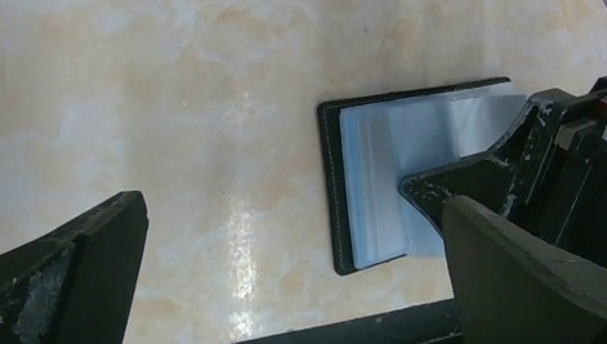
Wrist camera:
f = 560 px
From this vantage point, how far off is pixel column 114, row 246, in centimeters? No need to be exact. ~12 cm
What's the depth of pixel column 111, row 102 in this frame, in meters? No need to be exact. ~0.27 m
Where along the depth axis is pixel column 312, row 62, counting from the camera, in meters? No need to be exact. ~0.32 m
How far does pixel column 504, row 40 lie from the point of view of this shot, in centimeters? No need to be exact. ~39 cm
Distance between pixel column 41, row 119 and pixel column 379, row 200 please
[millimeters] ~193 mm
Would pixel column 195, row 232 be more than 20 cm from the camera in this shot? yes
